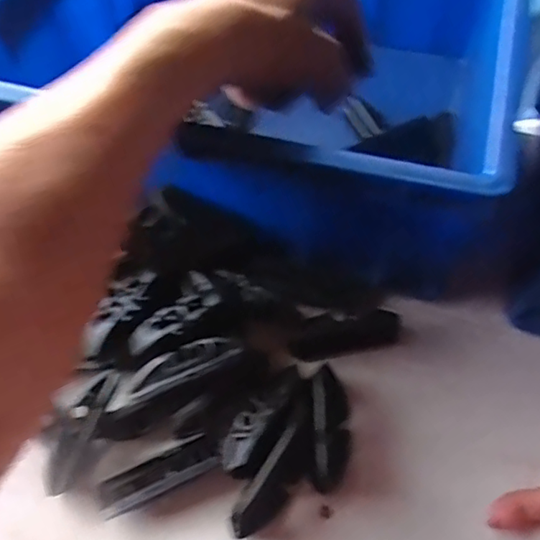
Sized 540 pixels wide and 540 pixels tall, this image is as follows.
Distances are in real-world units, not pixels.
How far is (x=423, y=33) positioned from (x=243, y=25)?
270 mm

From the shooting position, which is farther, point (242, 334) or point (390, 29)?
point (390, 29)

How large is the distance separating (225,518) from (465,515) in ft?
0.432

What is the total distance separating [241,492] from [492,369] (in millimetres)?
172

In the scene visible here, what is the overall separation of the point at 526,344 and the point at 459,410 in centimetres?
6.4

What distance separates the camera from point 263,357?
35.7cm

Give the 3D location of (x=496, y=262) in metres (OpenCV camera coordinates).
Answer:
(0.140, -0.005, 0.350)

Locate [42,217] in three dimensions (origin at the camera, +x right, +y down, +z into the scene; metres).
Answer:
(-0.079, -0.018, 0.195)

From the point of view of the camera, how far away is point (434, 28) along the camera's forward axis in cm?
47.5

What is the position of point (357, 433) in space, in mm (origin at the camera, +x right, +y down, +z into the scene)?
(51, 95, 330)

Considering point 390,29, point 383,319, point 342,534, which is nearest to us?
point 342,534

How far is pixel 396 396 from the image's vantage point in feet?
1.131

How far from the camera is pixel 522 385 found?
351 millimetres

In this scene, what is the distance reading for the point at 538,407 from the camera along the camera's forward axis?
1.129 feet

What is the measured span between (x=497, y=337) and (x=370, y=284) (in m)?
0.088

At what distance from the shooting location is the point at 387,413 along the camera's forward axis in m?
0.338

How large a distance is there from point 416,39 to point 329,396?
1.075ft

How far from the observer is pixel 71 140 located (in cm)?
20.6

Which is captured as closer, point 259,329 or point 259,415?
point 259,415

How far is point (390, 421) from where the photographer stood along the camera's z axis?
1.102 feet

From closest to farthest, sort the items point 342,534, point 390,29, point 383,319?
1. point 342,534
2. point 383,319
3. point 390,29

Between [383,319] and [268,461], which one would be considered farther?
[383,319]

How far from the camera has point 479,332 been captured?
0.367 m
